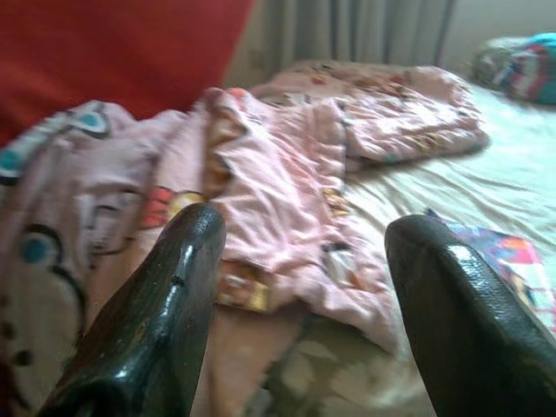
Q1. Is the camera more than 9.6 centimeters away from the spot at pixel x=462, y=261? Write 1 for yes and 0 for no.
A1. 0

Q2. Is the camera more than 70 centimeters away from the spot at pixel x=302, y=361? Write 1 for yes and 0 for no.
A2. 0

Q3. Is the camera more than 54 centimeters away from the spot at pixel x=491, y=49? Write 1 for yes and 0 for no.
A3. 1

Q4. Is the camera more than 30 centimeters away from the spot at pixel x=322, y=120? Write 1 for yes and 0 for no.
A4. 1

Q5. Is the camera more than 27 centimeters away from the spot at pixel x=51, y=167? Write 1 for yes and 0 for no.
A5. 1

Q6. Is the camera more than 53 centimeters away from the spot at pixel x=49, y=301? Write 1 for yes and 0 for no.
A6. 0

